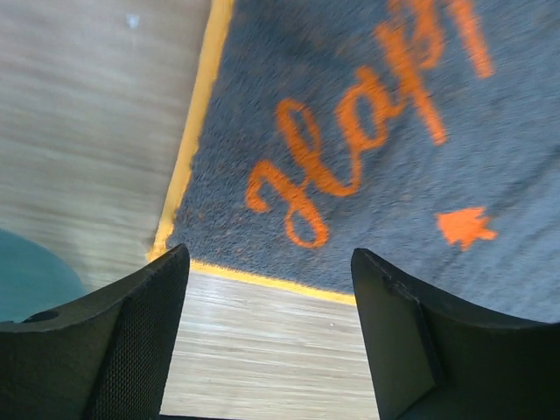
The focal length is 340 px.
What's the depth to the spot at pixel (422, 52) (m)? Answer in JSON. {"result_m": 0.123}
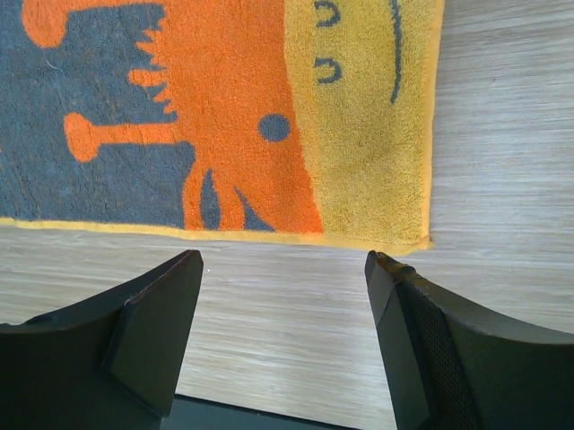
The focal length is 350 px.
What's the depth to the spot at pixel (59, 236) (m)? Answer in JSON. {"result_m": 0.314}
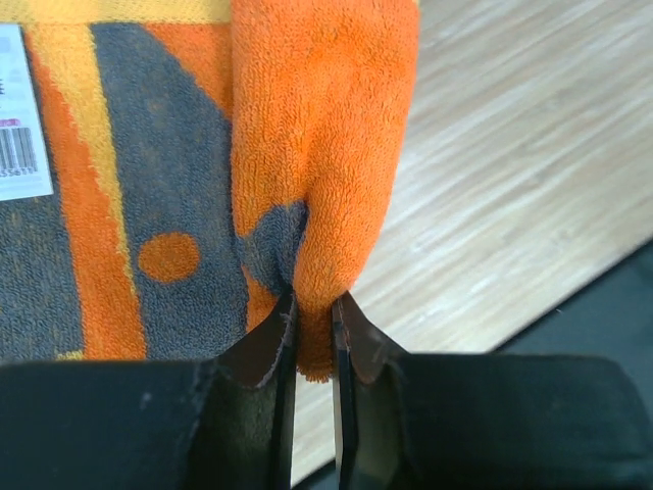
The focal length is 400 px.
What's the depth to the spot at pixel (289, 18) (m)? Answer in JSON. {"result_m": 0.117}
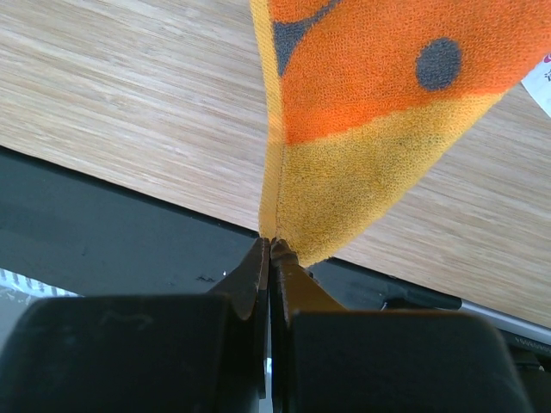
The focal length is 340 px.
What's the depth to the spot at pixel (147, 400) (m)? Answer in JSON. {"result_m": 0.029}
